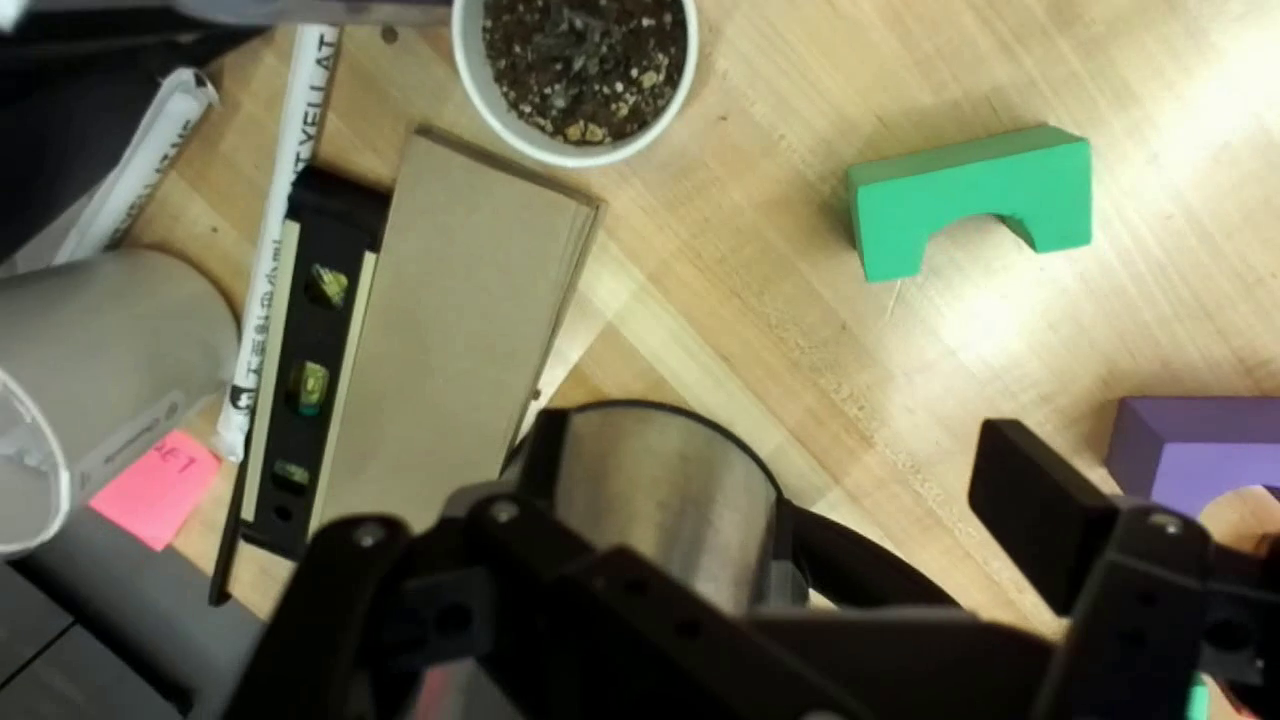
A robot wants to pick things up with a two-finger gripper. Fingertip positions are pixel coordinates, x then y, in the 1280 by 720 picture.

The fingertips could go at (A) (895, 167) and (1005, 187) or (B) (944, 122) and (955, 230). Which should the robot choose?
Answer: B

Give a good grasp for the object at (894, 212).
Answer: [[945, 117], [955, 229]]

